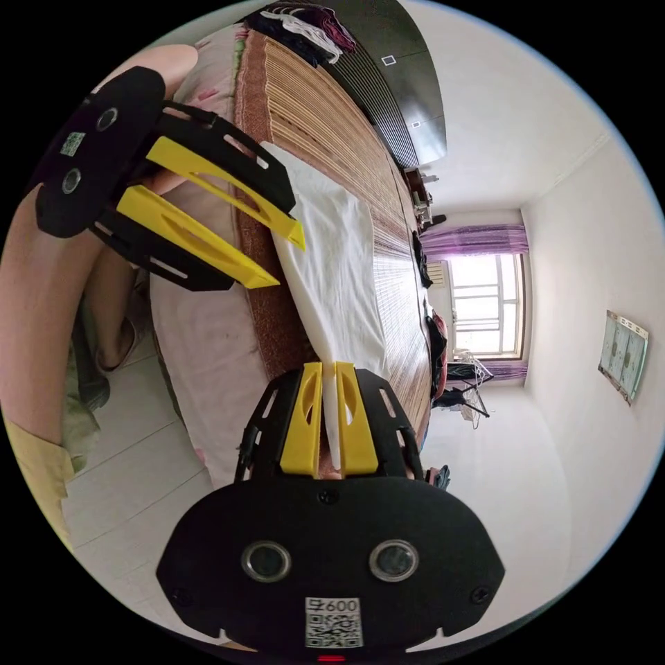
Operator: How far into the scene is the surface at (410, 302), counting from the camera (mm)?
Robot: 1041 millimetres
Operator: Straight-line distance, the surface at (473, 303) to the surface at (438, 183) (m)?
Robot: 2.858 metres
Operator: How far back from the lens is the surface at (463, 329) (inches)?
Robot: 166.7 inches
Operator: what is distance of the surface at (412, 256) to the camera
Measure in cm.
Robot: 124.1 centimetres
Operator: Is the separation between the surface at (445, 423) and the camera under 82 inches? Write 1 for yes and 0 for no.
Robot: 0
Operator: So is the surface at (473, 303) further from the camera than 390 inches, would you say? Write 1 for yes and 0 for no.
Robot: 0
